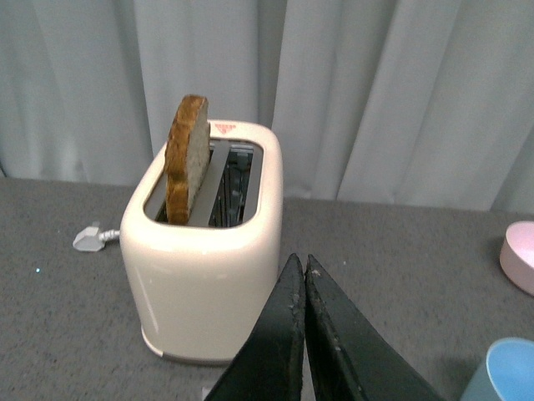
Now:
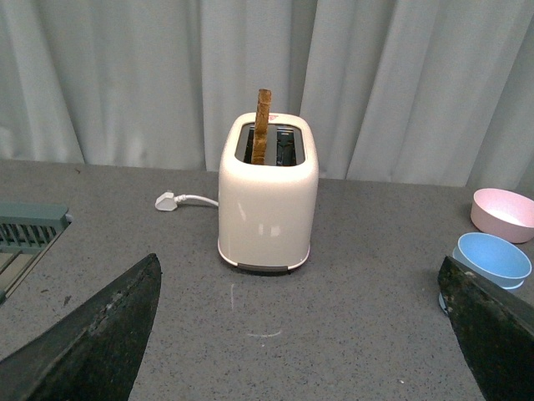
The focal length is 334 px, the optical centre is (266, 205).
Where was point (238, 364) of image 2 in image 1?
out of view
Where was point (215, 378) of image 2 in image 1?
out of view
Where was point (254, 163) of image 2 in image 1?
[172, 221]
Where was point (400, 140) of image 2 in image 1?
[408, 154]
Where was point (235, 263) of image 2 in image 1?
[160, 352]
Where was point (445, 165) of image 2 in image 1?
[466, 185]
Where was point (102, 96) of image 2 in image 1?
[14, 90]
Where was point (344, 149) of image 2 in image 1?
[334, 162]
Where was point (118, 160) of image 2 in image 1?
[47, 172]
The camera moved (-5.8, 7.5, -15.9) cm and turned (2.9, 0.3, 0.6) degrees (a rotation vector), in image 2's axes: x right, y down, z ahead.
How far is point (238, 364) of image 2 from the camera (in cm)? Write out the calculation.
In image 1: out of view, so can't triangulate
Depth by eye ≈ 36.3 cm
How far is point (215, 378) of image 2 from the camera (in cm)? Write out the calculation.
In image 1: out of view, so can't triangulate
Depth by eye ≈ 34.9 cm
